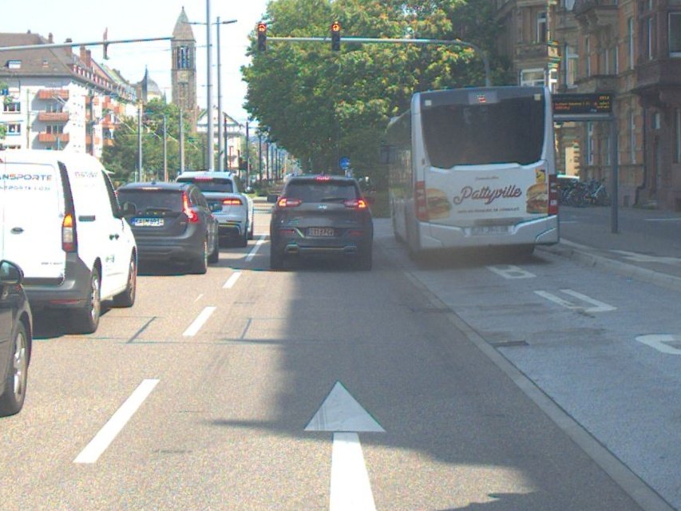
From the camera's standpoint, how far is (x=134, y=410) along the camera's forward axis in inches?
344

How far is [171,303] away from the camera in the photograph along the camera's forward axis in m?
16.3

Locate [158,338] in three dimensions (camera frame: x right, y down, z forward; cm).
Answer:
(-181, 78, 1281)

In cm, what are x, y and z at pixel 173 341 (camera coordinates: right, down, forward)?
(-161, 79, 1242)

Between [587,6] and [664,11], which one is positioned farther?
[587,6]

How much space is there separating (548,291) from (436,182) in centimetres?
555

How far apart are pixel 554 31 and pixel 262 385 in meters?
69.9

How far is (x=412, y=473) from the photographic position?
7014 mm

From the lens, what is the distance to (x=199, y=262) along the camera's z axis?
21.4 m

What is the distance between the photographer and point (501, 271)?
21.4 metres

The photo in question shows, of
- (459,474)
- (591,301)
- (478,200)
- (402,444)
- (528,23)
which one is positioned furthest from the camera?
(528,23)

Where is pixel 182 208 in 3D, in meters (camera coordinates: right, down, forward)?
(-2.57, -0.73, 20.95)

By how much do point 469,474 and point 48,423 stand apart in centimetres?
285

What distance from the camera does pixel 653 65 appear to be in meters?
45.0

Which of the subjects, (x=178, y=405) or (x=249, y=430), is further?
(x=178, y=405)

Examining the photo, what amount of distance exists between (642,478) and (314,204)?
1565 centimetres

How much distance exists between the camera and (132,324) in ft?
45.7

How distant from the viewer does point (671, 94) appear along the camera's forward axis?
44268 millimetres

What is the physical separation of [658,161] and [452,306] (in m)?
36.7

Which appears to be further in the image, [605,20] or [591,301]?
[605,20]

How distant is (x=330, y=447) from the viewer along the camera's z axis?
25.0ft

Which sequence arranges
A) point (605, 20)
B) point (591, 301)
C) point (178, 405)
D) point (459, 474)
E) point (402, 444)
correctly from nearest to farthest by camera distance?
point (459, 474) < point (402, 444) < point (178, 405) < point (591, 301) < point (605, 20)

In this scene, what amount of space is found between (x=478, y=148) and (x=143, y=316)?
939cm
